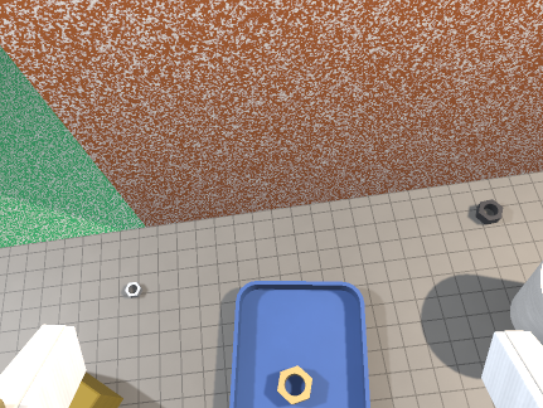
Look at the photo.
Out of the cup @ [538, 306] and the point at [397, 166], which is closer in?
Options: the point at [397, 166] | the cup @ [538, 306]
the cup @ [538, 306]
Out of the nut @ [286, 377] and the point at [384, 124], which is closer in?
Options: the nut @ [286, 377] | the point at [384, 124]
the nut @ [286, 377]
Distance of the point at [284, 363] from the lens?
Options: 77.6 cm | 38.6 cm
38.6 cm
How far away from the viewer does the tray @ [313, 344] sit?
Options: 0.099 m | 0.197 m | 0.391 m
0.391 m
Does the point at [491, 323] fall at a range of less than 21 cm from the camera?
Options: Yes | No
No
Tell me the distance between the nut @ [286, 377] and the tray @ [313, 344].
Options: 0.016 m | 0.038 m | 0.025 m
0.038 m
